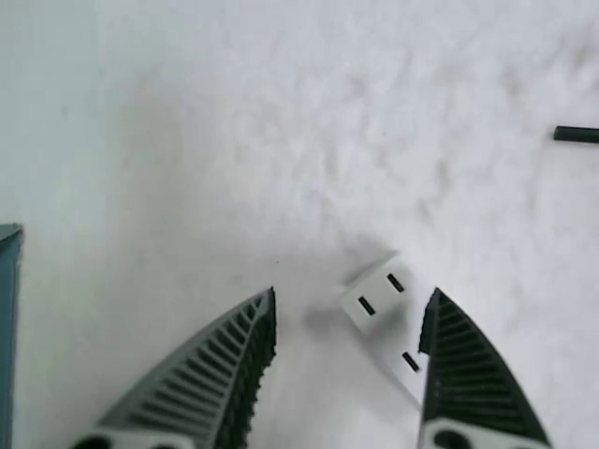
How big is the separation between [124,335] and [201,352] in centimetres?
9.5

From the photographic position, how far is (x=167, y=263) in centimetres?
17.9

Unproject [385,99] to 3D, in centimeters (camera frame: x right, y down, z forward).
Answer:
(3.4, -5.1, 17.1)

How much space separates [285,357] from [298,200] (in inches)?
2.43

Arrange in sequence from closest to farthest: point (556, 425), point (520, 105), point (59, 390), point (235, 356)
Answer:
point (235, 356), point (556, 425), point (520, 105), point (59, 390)

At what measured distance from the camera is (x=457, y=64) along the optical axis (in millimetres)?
167

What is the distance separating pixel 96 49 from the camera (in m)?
0.207

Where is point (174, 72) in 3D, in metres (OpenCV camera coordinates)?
(-0.058, -0.070, 0.195)

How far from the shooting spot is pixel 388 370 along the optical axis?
15.3 cm

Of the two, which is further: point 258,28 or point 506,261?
point 258,28

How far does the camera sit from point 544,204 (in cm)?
15.1

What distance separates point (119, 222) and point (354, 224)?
0.104m

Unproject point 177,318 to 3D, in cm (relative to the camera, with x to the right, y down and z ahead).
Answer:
(-5.1, 3.8, 17.4)

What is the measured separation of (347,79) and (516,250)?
0.306ft

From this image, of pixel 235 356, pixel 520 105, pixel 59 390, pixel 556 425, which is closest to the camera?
pixel 235 356

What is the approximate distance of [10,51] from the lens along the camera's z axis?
0.721 feet

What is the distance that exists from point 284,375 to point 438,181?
0.094 meters

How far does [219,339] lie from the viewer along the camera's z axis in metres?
0.107

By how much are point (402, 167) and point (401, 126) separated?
1.7cm

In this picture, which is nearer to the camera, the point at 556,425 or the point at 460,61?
the point at 556,425

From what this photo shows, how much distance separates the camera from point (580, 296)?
5.64 inches

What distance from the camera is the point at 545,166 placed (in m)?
0.153
